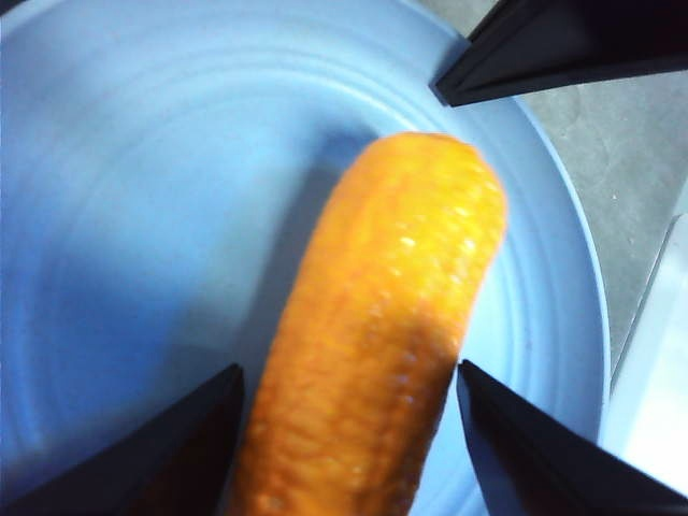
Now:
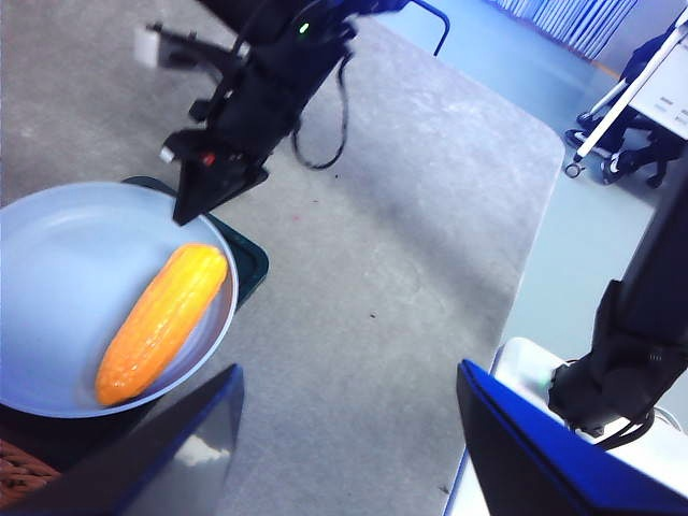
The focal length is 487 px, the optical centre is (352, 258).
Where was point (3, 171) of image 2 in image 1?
out of view
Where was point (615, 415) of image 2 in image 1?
out of view
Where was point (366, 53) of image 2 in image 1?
out of view
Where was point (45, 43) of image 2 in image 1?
out of view
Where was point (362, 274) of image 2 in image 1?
hidden
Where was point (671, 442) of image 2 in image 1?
out of view
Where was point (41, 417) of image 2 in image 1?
out of view
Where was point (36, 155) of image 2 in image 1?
out of view
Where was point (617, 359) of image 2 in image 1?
out of view
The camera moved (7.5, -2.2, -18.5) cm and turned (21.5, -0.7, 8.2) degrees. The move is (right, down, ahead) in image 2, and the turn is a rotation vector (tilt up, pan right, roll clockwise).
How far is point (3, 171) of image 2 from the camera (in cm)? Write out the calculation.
Same point in image 1: out of view, so can't triangulate
Depth by eye ~ 44.7 cm
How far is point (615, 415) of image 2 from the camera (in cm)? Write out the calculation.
Same point in image 1: out of view, so can't triangulate
Depth by eye ~ 41.8 cm
